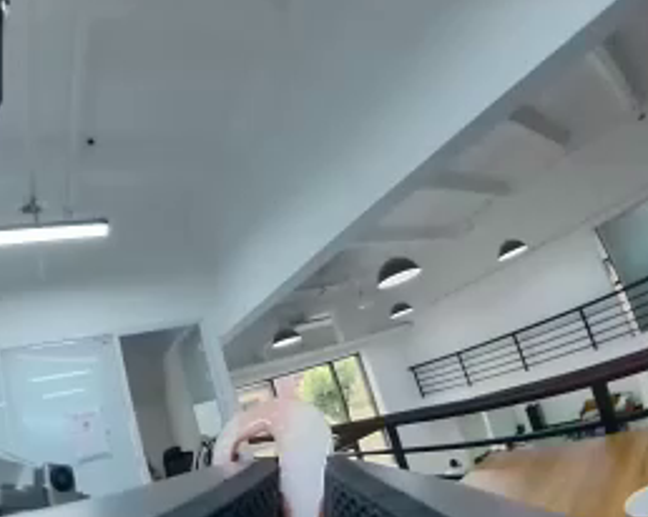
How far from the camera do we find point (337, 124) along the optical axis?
210.2 centimetres

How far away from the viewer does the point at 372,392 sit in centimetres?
790.0

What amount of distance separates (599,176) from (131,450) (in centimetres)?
713.2

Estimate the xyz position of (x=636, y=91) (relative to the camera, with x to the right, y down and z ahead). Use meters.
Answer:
(4.144, -2.263, 4.069)

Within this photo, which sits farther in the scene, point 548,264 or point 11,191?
point 548,264

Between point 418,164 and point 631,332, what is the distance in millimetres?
5589

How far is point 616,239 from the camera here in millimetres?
5707

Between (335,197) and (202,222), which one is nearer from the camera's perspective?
(335,197)

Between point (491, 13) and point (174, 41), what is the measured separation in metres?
1.867

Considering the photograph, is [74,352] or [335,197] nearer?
[335,197]

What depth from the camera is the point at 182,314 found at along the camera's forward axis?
3.447 metres

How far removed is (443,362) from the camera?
769.9 cm

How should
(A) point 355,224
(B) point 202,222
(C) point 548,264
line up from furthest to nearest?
(C) point 548,264
(B) point 202,222
(A) point 355,224

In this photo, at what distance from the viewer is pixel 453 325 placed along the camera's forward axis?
7493 mm

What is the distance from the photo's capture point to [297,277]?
261.7 centimetres

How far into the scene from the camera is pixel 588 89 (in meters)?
4.065

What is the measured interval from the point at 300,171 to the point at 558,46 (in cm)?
164.1

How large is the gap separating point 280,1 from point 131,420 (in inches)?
132.96

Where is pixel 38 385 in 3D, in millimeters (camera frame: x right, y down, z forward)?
(-2353, 1025, 2562)

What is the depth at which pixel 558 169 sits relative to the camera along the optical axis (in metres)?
5.656

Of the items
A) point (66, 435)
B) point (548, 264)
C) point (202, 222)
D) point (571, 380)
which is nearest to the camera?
point (571, 380)

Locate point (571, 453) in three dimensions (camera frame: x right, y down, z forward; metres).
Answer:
(0.850, 0.649, 1.074)

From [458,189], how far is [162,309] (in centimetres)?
420.8
